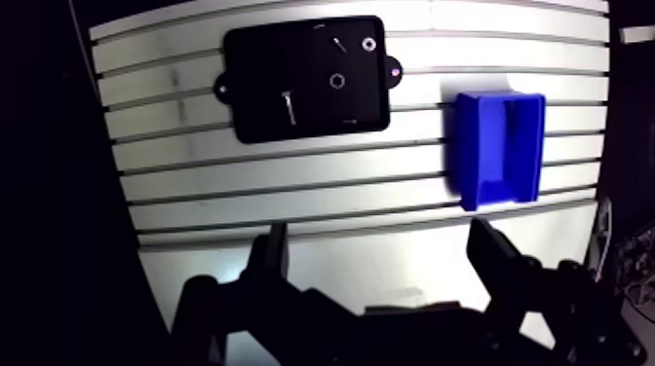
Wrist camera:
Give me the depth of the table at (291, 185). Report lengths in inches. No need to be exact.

Around 21in

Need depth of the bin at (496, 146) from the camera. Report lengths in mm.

Around 500mm

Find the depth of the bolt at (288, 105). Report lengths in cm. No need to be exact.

Around 47cm

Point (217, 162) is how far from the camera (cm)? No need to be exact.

Around 51cm

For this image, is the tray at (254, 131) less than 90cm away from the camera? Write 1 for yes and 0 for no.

1

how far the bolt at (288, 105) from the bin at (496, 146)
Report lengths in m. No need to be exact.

Around 0.30m

